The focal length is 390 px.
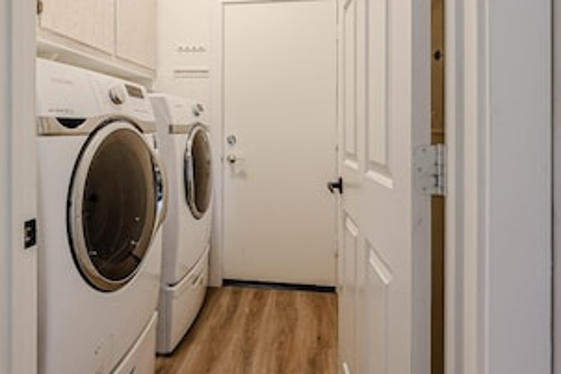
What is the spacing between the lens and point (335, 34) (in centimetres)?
239

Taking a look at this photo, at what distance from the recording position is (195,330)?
212 centimetres

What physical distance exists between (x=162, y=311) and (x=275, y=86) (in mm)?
1461

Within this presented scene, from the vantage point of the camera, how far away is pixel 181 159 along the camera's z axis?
1832 mm

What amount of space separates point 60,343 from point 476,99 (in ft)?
3.21

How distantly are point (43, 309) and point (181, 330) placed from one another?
1.15m

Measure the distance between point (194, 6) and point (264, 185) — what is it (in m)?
1.27

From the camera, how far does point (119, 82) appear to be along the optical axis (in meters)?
1.17

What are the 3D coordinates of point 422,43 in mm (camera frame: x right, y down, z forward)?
(245, -259, 682)

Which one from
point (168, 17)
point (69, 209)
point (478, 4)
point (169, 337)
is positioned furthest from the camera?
point (168, 17)

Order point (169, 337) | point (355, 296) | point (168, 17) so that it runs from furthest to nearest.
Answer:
point (168, 17) → point (169, 337) → point (355, 296)

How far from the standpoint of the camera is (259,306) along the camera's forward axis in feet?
7.90

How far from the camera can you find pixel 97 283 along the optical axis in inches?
40.4

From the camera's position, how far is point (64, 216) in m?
0.90

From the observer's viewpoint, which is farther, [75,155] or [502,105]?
[75,155]

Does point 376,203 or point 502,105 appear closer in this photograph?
point 502,105

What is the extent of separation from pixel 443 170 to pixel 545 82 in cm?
20

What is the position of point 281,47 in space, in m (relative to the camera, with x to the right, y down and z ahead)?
(-0.01, -0.92, 2.43)

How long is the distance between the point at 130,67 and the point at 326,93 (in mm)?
1194

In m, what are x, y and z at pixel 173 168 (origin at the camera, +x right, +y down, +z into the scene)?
(-0.50, -0.10, 1.78)

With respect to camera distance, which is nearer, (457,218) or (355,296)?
(457,218)

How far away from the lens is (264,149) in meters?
2.55

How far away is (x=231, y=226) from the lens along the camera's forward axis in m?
2.61
